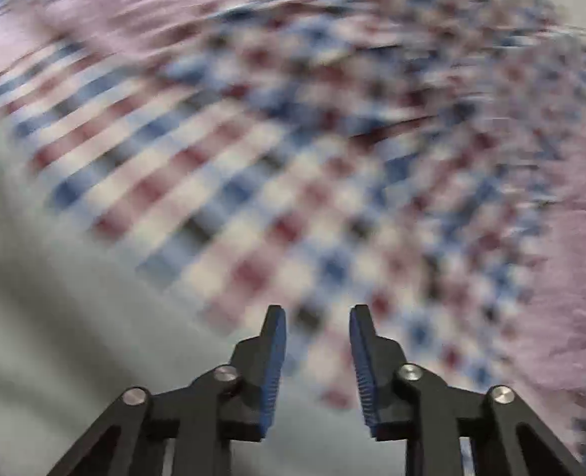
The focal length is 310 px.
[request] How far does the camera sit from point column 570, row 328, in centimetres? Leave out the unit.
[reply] 29.0
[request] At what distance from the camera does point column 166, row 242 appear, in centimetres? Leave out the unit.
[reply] 22.4
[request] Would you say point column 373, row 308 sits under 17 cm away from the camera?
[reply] Nope
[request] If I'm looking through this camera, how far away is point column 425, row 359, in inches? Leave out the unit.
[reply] 10.7
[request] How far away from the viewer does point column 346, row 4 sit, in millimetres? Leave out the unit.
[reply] 312
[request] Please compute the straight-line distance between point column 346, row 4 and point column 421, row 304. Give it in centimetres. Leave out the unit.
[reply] 37.7
